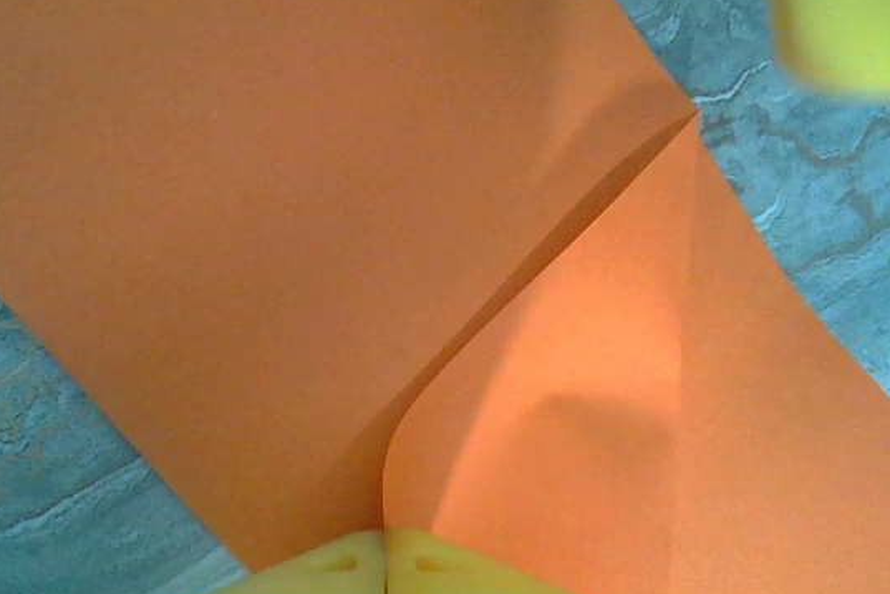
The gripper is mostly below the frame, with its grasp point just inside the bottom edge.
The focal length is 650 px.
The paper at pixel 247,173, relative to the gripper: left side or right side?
Left.
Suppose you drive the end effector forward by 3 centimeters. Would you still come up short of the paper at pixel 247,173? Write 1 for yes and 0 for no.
0
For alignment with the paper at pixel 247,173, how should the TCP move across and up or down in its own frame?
1.8 centimeters left, 5.2 centimeters up.
